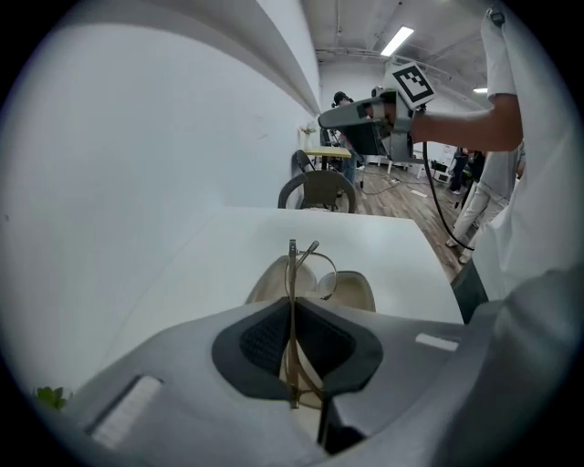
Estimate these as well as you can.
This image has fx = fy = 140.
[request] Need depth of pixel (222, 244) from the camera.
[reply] 304 mm from the camera.
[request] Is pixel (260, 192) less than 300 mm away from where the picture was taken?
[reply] no
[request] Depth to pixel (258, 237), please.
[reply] I'd say 314 mm.
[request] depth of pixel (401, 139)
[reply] It's roughly 153 mm from the lens.
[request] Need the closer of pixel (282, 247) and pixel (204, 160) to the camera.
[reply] Pixel (282, 247) is closer to the camera.
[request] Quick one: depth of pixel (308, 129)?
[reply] 1354 mm, roughly.
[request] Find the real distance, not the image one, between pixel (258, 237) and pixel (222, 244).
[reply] Around 90 mm, point to point.
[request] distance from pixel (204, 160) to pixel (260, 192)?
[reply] Looks like 393 mm.
